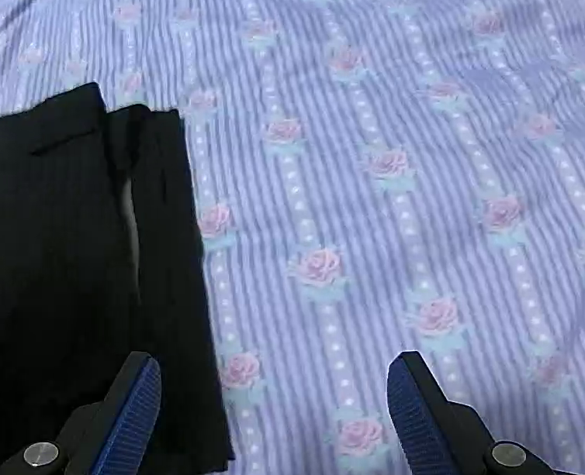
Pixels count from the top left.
(1) How far away from the viewer does the striped purple bed cover at (420, 84) sit? Round it.
Solution: 0.27 m
(2) distance from camera to the point at (514, 380)? Round it.
Solution: 0.21 m
(3) Depth reading at the point at (312, 165)? Round it.
Solution: 0.27 m
(4) does the camera sit more than 0.4 m from the black pants at (25, 294)
True or false?
Solution: false
